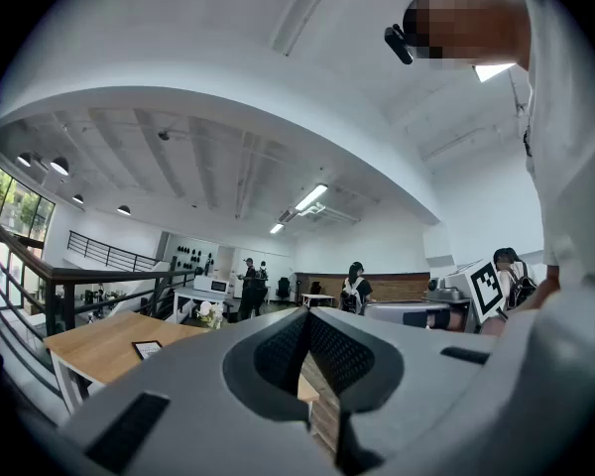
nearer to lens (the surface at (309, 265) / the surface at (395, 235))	the surface at (395, 235)
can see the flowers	yes
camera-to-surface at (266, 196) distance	429 centimetres
